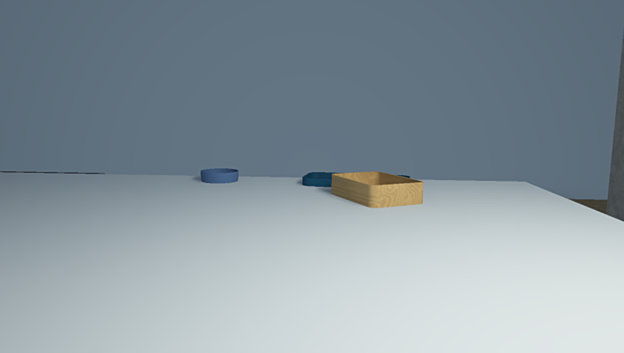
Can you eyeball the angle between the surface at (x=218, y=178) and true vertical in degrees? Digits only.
4
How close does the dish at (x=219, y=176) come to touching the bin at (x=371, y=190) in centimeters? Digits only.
15.8
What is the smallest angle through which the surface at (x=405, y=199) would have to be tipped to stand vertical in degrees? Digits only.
0
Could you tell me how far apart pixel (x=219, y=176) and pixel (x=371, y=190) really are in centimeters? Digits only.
24.8
